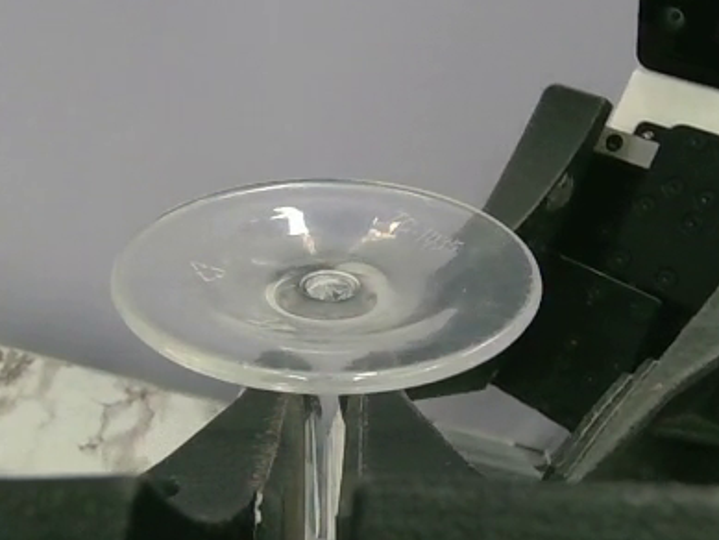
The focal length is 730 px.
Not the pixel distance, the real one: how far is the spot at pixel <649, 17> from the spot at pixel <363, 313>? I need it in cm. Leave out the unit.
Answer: 16.6
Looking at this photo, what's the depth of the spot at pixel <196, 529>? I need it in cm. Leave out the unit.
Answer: 4.3
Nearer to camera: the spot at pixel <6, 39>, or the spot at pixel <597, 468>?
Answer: spot at pixel <597, 468>
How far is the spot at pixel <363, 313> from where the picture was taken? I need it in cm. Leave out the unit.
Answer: 11.5
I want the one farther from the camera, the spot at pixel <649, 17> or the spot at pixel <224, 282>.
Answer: spot at pixel <649, 17>
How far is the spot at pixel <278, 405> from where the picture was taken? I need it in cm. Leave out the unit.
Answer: 10.4
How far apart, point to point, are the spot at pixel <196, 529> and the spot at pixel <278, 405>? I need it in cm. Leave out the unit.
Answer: 6.1
